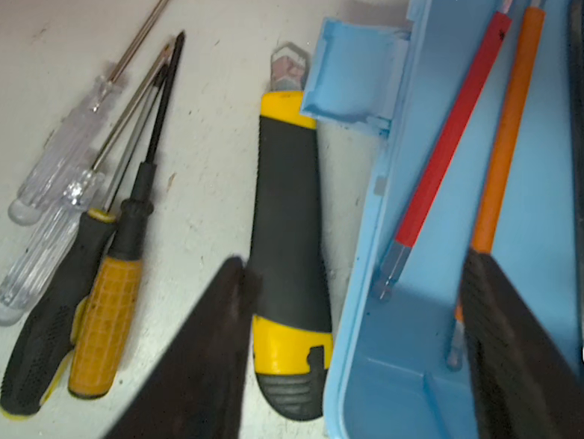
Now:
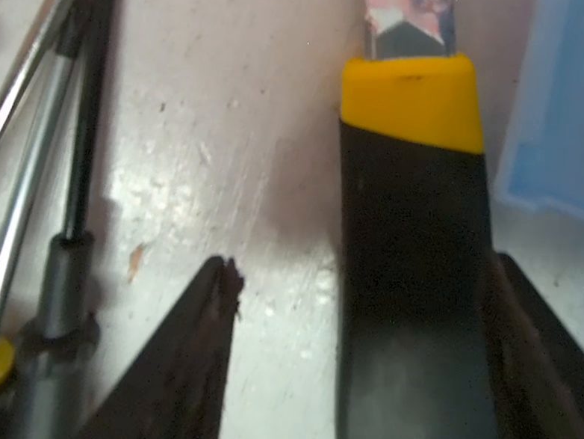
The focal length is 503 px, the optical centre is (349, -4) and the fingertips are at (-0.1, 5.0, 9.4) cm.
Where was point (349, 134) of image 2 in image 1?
[262, 119]
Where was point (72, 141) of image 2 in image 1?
[153, 123]
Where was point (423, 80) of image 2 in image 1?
[290, 97]
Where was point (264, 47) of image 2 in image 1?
[232, 89]
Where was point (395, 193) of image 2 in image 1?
[278, 142]
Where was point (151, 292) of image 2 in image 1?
[176, 196]
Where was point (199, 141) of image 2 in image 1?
[203, 128]
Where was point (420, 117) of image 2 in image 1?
[288, 111]
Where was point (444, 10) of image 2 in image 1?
[302, 73]
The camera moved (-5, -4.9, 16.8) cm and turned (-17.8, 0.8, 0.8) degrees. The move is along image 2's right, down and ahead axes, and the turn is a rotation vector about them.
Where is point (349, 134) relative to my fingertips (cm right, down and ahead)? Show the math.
Match in image 1: (262, 119)
Lens distortion: small
Corrected for the turn = (262, 119) rotated by (17.8, -0.8, -0.8) degrees = (258, -38)
Disparity in y = -38 - 134 = -172 px
Pixels from centre = -38 - (-4) = -34 px
Depth = (focal length × move down - pixels from centre × move ahead) / disparity = (503 × (-4.9) - (-34) × 16.8) / (-172) = (-2464.7 - (-571.2)) / (-172) = -1893.5 / (-172) = 11.0 cm
Right of the camera ≈ 0.0 cm
Down from the camera ≈ 2.8 cm
Offset = (right, down, depth) - fingertips = (0.0, 2.8, 11.0) - (-0.1, 5.0, 9.4) = (0.1, -2.2, 1.6) cm
Would the fingertips close on that exact spot? no
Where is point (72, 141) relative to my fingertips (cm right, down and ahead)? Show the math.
Match in image 1: (153, 123)
Lens distortion: small
Corrected for the turn = (153, 123) rotated by (17.8, -0.8, -0.8) degrees = (151, -33)
Disparity in y = -33 - 141 = -174 px
Pixels from centre = -33 - (-4) = -29 px
Depth = (focal length × move down - pixels from centre × move ahead) / disparity = (503 × (-4.9) - (-29) × 16.8) / (-174) = (-2464.7 - (-487.2)) / (-174) = -1977.5 / (-174) = 11.4 cm
Right of the camera ≈ -6.3 cm
Down from the camera ≈ 3.0 cm
Offset = (right, down, depth) - fingertips = (-6.3, 3.0, 11.4) - (-0.1, 5.0, 9.4) = (-6.2, -2.0, 2.0) cm
Would the fingertips close on that exact spot? no
